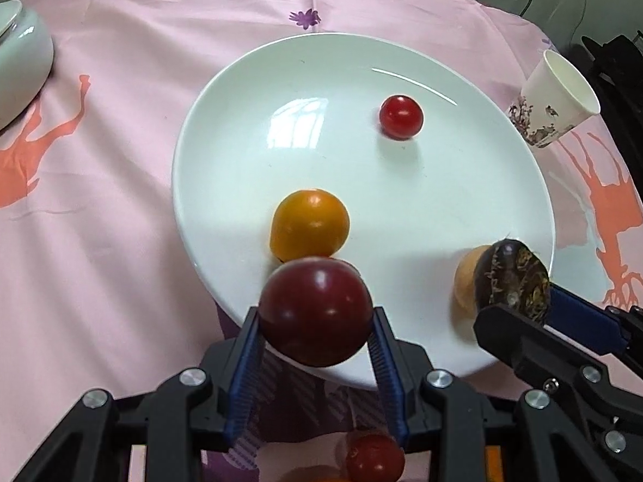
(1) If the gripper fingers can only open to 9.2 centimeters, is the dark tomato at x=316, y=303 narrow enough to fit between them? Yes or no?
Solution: yes
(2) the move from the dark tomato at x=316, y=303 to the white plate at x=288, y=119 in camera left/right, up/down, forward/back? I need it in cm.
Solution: left: 1.8, up: 10.0, forward: 12.4
